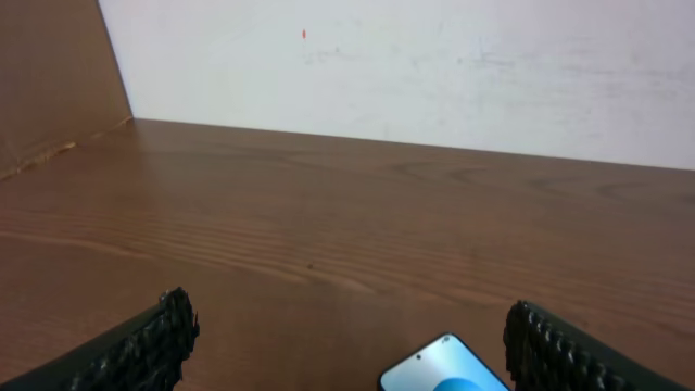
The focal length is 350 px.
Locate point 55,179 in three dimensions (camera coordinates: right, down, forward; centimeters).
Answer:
(-40.6, -2.3, 48.1)

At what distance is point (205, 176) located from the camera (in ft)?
1.626

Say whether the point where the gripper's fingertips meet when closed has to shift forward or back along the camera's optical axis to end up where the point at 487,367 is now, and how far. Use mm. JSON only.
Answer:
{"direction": "forward", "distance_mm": 155}

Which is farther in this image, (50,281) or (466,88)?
(466,88)

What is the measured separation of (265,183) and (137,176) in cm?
18.3

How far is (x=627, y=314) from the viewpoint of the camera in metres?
0.305

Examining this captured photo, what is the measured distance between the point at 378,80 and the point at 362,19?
9.4 cm

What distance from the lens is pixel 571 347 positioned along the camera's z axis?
7.3 centimetres

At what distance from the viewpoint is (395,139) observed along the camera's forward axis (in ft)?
2.004

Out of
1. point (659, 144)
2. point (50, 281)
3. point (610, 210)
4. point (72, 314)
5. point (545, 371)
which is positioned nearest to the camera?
point (545, 371)

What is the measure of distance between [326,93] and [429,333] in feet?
1.408

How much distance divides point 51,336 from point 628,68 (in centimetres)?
73.4

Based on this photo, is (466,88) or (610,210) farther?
(466,88)

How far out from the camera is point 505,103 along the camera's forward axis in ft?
1.810

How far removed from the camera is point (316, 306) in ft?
1.002

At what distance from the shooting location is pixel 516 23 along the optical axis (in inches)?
19.46

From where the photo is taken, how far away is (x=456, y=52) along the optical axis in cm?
52.6

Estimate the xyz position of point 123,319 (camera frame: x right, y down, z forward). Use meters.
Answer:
(-0.187, 0.102, 0.288)

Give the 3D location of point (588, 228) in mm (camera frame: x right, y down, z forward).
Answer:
(280, 38, 412)

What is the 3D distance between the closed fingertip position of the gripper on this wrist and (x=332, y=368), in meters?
0.187

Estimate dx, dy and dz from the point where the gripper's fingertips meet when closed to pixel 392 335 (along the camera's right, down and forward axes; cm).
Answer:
(3.5, 7.8, 18.7)

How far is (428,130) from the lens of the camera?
59.4 cm

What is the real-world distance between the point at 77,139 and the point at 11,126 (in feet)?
0.314

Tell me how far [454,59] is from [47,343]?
1.865ft

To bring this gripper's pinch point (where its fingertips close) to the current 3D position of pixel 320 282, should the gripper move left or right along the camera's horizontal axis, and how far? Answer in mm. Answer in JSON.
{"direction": "left", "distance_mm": 26}

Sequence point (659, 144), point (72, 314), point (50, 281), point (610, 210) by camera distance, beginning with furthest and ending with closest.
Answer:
point (659, 144)
point (610, 210)
point (50, 281)
point (72, 314)
